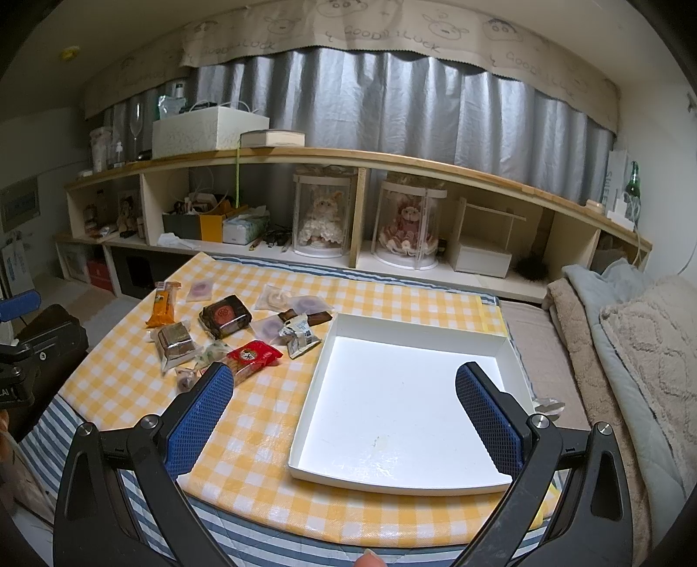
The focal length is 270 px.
1. How far into the scene is pixel (x=384, y=293), counting from the camera?
(1) 1027mm (2) 565mm
(2) 565mm
2. Using depth, how far is pixel (x=384, y=293) from pixel (x=327, y=387)?
(1) 460mm (2) 259mm
(2) 259mm
3. How much distance separates the camera from pixel (x=542, y=370)?
(1) 943mm (2) 628mm (3) 278mm (4) 418mm
(4) 418mm
